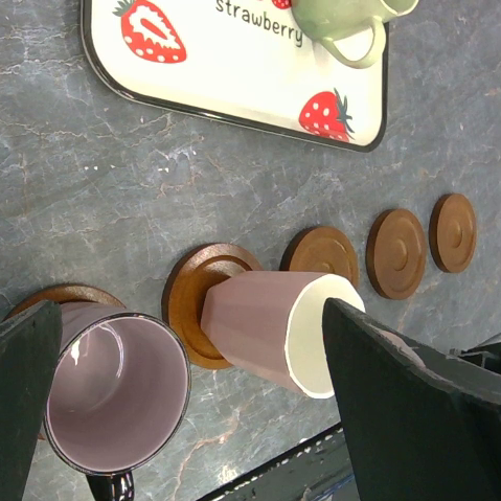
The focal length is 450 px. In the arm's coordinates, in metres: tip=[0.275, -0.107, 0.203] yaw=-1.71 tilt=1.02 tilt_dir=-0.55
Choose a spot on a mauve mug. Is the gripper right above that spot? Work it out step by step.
Mauve mug: pixel (264, 308)
Where the gripper would land: (37, 283)
Error right in the picture ≈ 0.125 m
Error up in the picture ≈ -0.018 m
Picture right, in the arm's axes = (cos(yaw), sin(yaw)) = (cos(-1.71), sin(-1.71)) = (-0.139, -0.990)
Picture up, in the arm's axes = (-sin(yaw), cos(yaw)) = (0.990, -0.139)
Move = error right · picture right + error up · picture up = 0.125 · (-0.139, -0.990) + (-0.018) · (0.990, -0.139) = (-0.035, -0.121) m
Target = tip + move = (0.275, -0.107) + (-0.035, -0.121) = (0.240, -0.228) m
Distance to move = √((-0.035)² + (-0.121)²) = 0.126 m
Lined up (within 0.02 m)? 0.126 ≥ 0.02, so no
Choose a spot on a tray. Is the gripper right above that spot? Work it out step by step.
Tray: pixel (232, 68)
Where the gripper would land: (37, 283)
Error right in the picture ≈ 0.167 m
Error up in the picture ≈ 0.184 m
Picture right, in the arm's axes = (cos(yaw), sin(yaw)) = (cos(-1.71), sin(-1.71)) = (-0.139, -0.990)
Picture up, in the arm's axes = (-sin(yaw), cos(yaw)) = (0.990, -0.139)
Move = error right · picture right + error up · picture up = 0.167 · (-0.139, -0.990) + 0.184 · (0.990, -0.139) = (0.159, -0.191) m
Target = tip + move = (0.275, -0.107) + (0.159, -0.191) = (0.434, -0.298) m
Distance to move = √(0.159² + (-0.191)²) = 0.249 m
Lined up (within 0.02 m)? 0.249 ≥ 0.02, so no
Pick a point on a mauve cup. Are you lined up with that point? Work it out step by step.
Mauve cup: pixel (121, 381)
Where the gripper would land: (37, 283)
Error right in the picture ≈ 0.055 m
Error up in the picture ≈ -0.072 m
Picture right, in the arm's axes = (cos(yaw), sin(yaw)) = (cos(-1.71), sin(-1.71)) = (-0.139, -0.990)
Picture up, in the arm's axes = (-sin(yaw), cos(yaw)) = (0.990, -0.139)
Move = error right · picture right + error up · picture up = 0.055 · (-0.139, -0.990) + (-0.072) · (0.990, -0.139) = (-0.079, -0.044) m
Target = tip + move = (0.275, -0.107) + (-0.079, -0.044) = (0.196, -0.151) m
Distance to move = √((-0.079)² + (-0.044)²) = 0.090 m
Lined up (within 0.02 m)? 0.090 ≥ 0.02, so no
